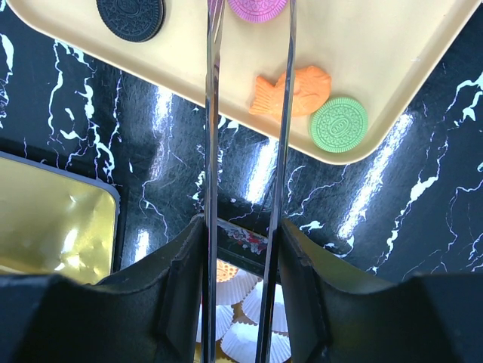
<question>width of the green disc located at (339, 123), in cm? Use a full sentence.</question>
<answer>The true width of the green disc located at (339, 123) is 4.4 centimetres.</answer>
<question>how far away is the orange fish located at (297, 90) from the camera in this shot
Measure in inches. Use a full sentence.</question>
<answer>The depth of the orange fish located at (297, 90) is 8.5 inches.</answer>
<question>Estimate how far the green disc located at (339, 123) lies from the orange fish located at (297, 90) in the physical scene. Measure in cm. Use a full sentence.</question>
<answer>The distance separating the orange fish located at (297, 90) and the green disc located at (339, 123) is roughly 4.4 centimetres.</answer>
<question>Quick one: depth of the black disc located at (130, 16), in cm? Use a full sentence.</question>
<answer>The black disc located at (130, 16) sits 20.9 centimetres from the camera.</answer>
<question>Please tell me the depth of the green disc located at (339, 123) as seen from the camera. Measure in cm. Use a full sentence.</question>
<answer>The distance between the lens and the green disc located at (339, 123) is 23.1 centimetres.</answer>
